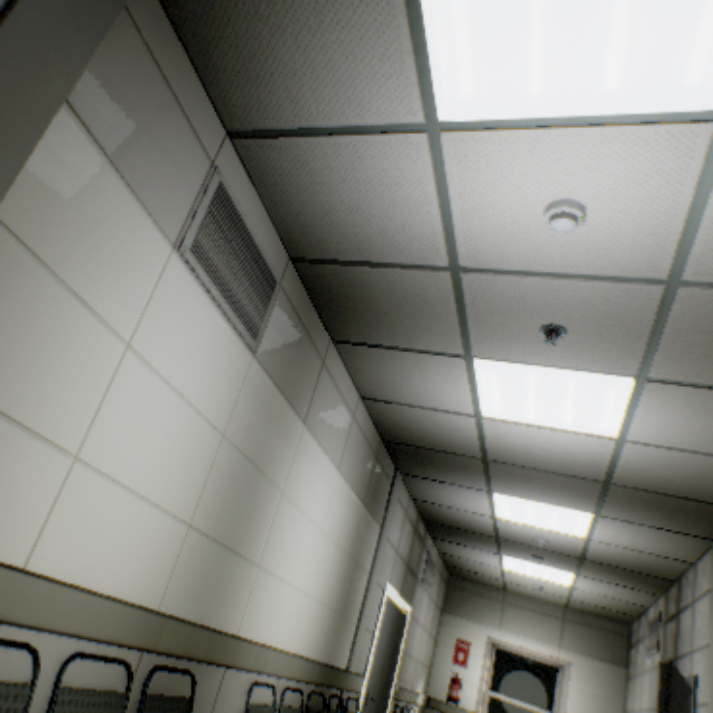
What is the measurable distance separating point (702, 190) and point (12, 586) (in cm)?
296

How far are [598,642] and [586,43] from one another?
11391 millimetres

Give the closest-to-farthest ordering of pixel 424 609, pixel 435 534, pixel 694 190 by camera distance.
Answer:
pixel 694 190 → pixel 435 534 → pixel 424 609

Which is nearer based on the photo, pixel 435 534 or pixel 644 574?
pixel 644 574

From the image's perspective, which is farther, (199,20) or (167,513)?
(167,513)

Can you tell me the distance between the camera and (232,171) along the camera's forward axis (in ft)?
9.97

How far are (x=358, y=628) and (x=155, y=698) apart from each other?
376 cm

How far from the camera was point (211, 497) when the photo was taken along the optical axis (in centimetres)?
325

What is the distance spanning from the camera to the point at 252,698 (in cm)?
411

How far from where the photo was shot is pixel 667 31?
2.10 meters

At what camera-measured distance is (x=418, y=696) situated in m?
10.3

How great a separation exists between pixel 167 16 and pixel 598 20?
1.59m

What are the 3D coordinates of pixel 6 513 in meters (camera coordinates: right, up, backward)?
(-1.19, -0.53, -1.94)

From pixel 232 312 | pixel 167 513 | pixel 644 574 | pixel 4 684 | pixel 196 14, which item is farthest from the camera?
pixel 644 574

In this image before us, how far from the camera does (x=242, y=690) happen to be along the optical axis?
3945mm

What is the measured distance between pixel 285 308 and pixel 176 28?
1766 mm

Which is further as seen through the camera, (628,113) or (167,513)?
(167,513)

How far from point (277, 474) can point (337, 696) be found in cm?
300

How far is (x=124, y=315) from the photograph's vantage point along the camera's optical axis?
2.39m

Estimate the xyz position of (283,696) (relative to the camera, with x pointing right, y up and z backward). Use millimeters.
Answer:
(-560, -2452, -4472)

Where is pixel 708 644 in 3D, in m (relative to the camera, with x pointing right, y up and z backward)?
(3.08, -2.58, -6.17)

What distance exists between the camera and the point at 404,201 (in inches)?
121

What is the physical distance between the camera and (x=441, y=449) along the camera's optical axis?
6.11 meters
